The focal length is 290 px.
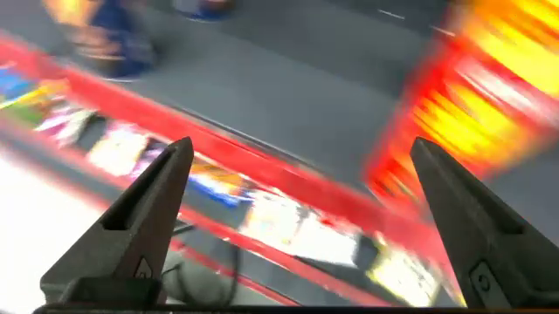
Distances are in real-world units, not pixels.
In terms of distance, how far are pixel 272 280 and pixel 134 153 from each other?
0.466 m

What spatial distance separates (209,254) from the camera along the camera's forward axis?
0.707 meters

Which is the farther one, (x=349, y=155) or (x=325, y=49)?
(x=325, y=49)

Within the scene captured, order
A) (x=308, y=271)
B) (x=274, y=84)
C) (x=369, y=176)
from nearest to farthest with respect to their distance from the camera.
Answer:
(x=369, y=176)
(x=274, y=84)
(x=308, y=271)

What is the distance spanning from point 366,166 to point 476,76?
153 mm

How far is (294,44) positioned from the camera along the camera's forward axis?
0.389 metres

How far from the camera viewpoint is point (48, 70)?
1.140 feet

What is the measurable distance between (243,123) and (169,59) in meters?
0.135

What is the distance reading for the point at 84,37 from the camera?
10.94 inches

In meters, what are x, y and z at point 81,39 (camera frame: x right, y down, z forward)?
(-0.196, -0.120, 0.282)

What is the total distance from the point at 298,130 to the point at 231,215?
42.3cm

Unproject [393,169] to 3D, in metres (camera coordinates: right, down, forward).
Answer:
(0.095, 0.008, 0.240)

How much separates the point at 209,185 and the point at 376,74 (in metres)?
0.462

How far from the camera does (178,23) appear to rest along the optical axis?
1.291 feet

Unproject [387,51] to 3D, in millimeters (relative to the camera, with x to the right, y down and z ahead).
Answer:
(150, -151, 397)

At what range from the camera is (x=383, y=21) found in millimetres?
433

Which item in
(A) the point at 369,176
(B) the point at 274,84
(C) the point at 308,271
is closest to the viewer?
(A) the point at 369,176

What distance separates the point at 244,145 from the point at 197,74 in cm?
11.6

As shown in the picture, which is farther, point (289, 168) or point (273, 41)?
point (273, 41)

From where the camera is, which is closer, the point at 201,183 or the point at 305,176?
the point at 305,176

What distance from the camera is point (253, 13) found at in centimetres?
41.6

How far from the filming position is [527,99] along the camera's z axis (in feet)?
0.464

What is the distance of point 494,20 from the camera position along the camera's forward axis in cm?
14.0
